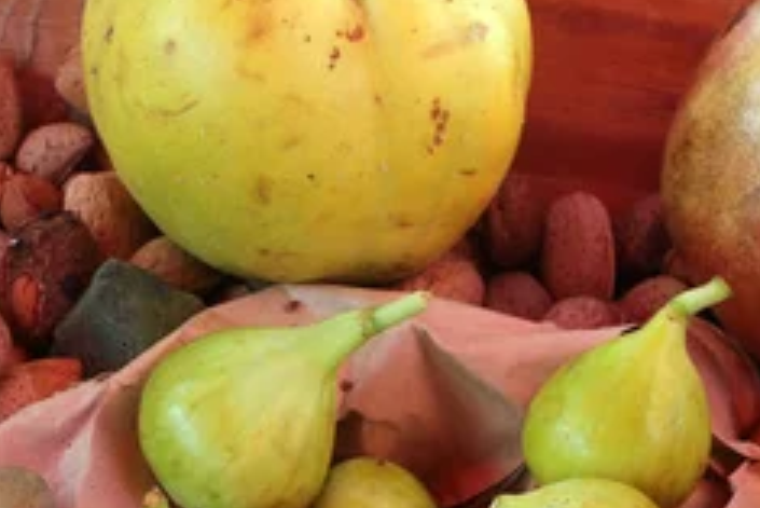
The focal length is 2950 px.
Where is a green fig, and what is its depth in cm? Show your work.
Pixel: (253, 415)
Edges: (169, 493), (425, 292)
Apparent size = √((425 - 169)² + (493 - 292)²) = 325 px
Actual size ≈ 6.5 cm
Depth = focal length × actual size / apparent size = 2950 × 6.5 / 325 = 59.0 cm
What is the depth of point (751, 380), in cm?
65.9
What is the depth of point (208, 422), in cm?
59.3
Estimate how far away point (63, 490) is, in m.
0.62
